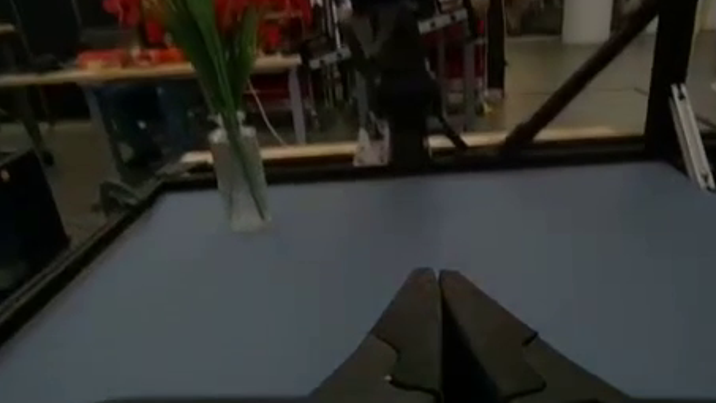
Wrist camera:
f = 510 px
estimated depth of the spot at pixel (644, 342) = 37.1 centimeters
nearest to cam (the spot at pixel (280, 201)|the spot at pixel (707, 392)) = The spot at pixel (707, 392)
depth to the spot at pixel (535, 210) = 59.9 centimeters
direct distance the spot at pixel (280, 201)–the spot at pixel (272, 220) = 5.8 centimeters
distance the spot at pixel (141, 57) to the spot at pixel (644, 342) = 329.4 centimeters
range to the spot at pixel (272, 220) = 65.3 centimeters
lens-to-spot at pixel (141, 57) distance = 314.4 centimeters
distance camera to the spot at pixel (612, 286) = 44.3 centimeters
